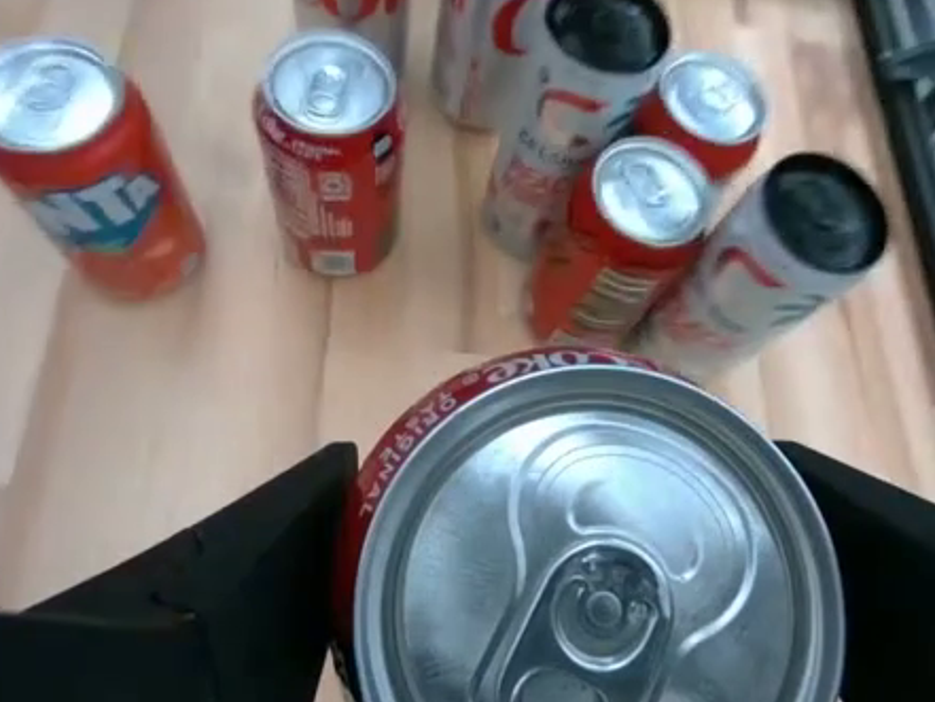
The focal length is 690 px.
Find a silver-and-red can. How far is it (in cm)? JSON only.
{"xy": [796, 247], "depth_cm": 26.2}
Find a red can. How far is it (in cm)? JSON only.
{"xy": [626, 247], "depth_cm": 29.0}
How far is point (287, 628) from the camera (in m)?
0.078
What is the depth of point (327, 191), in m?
0.302
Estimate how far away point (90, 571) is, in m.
0.311
